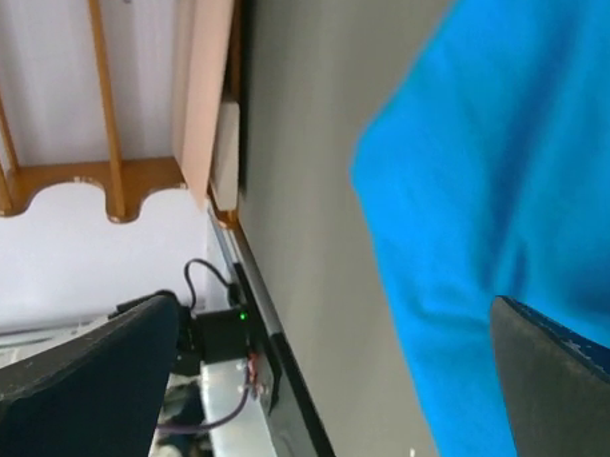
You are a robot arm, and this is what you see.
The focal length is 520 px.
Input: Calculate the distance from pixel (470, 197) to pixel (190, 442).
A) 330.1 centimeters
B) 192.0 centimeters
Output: A)
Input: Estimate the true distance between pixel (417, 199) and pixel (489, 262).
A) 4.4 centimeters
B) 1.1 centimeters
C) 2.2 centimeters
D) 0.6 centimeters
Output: A)
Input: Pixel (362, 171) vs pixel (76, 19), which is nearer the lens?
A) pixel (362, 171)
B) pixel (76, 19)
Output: A)
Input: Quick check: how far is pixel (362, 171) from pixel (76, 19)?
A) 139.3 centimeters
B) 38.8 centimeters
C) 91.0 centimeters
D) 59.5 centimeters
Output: D)
